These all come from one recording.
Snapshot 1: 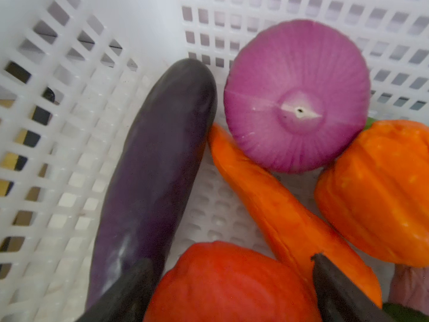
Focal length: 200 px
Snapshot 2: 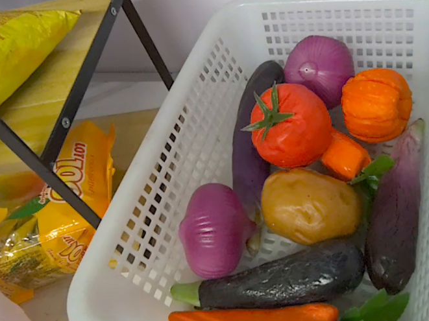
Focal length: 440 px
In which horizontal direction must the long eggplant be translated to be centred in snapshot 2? Left.
